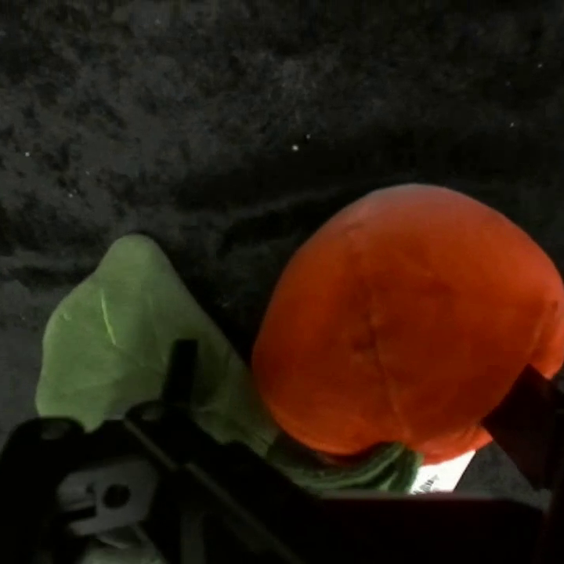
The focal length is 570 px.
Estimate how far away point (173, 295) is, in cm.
17.0
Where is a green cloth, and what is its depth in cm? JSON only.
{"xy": [122, 316], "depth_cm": 16.3}
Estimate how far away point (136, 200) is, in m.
0.183
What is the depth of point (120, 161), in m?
0.179
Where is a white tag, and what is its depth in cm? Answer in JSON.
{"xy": [439, 476], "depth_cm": 20.8}
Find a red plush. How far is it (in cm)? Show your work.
Pixel: (418, 306)
Opposite edges: (309, 239), (488, 413)
Span in pixels = √((488 - 309)² + (413 - 239)²) = 250 px
Real span ≈ 5.9 cm
Depth = focal length · real span / span in pixels = 570 · 5.9 / 250 = 13.5 cm
